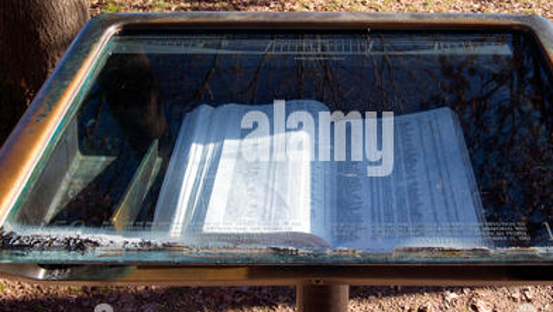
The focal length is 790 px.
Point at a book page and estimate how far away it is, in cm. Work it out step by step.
Pixel: (244, 177)
Edges: (161, 191), (322, 163)
Apparent span = √((322 - 161)² + (191 - 163)²) = 163 px
Physical span ≈ 22.6 cm
Depth = focal length × physical span / apparent span = 790 × 22.6 / 163 = 109.5 cm
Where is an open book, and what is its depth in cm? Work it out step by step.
Pixel: (318, 182)
Edges: (168, 171), (476, 188)
Apparent span = √((476 - 168)² + (188 - 171)²) = 308 px
Physical span ≈ 41.9 cm
Depth = focal length × physical span / apparent span = 790 × 41.9 / 308 = 107.5 cm
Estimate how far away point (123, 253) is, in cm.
88.7
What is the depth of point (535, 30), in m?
1.171
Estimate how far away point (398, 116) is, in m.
1.215
